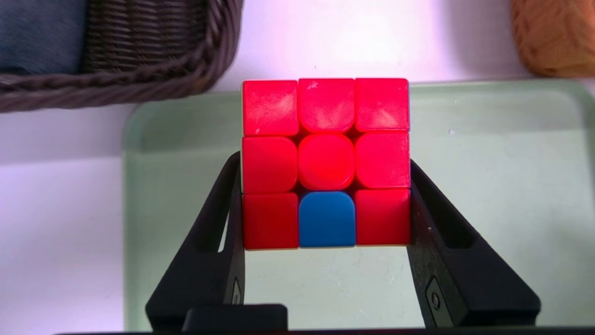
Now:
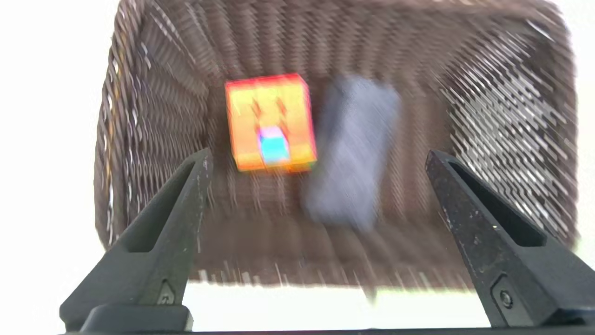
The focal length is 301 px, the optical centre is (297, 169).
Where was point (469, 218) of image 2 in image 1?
on the gripper
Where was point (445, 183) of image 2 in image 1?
on the gripper
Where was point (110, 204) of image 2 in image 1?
out of view
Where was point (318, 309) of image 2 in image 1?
[78, 212]
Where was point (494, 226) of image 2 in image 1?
on the gripper
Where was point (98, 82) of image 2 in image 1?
out of view
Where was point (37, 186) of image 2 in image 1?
out of view
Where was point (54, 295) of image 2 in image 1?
out of view
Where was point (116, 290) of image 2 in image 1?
on the gripper
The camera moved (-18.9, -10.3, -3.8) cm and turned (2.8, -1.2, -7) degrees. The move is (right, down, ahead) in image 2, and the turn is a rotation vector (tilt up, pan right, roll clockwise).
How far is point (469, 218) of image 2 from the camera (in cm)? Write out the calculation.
Match in image 1: it moves with the camera, so can't triangulate
Estimated depth ~ 9.2 cm
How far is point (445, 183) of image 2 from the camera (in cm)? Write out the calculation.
Match in image 1: it moves with the camera, so can't triangulate
Estimated depth ~ 10.7 cm
